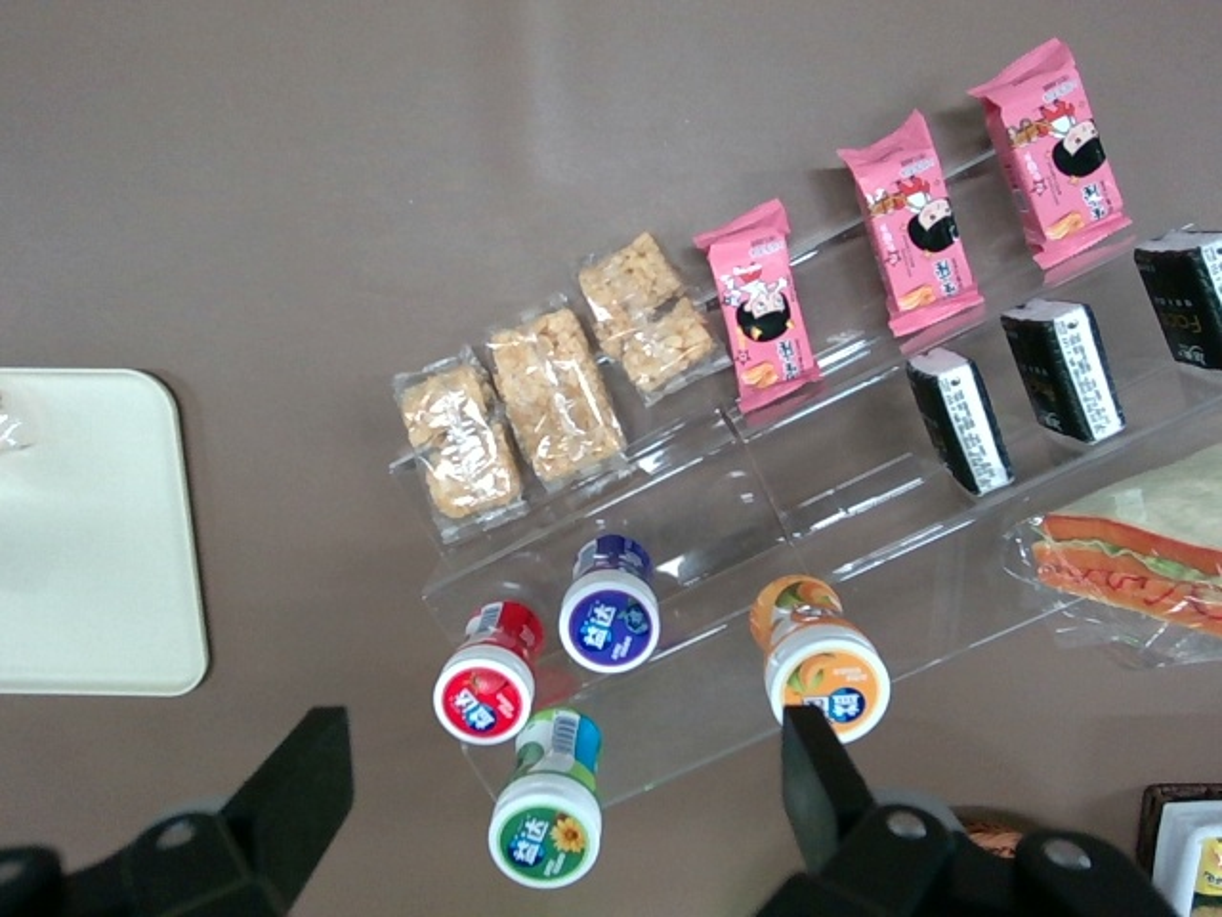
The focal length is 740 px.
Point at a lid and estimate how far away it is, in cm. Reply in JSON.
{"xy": [545, 831], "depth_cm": 35.6}
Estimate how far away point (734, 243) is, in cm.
45.6
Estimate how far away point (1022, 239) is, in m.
0.51
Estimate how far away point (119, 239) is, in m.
0.53
